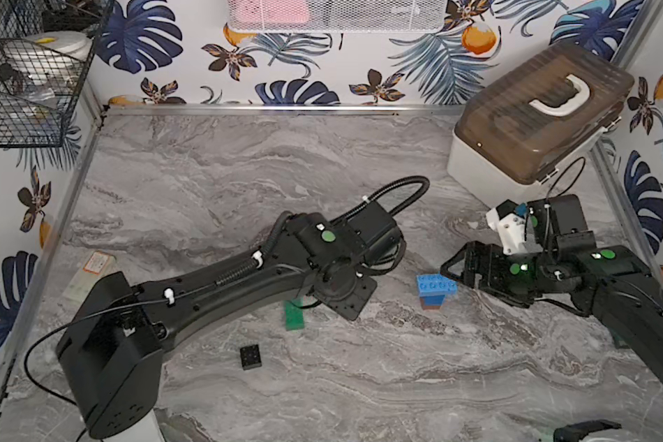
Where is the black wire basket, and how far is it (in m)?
(13, 69), 0.841 m
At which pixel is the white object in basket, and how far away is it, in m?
(48, 57), 0.814 m
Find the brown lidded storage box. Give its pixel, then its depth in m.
(530, 114), 0.935 m
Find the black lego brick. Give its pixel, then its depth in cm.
(250, 356), 85.5 cm
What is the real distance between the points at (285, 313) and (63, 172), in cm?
60.5
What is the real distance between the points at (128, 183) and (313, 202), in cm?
39.5
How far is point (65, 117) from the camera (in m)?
0.76
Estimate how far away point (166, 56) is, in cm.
116.9
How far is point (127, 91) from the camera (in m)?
1.25
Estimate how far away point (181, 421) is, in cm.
81.7
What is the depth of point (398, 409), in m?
0.83
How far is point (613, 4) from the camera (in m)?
1.06
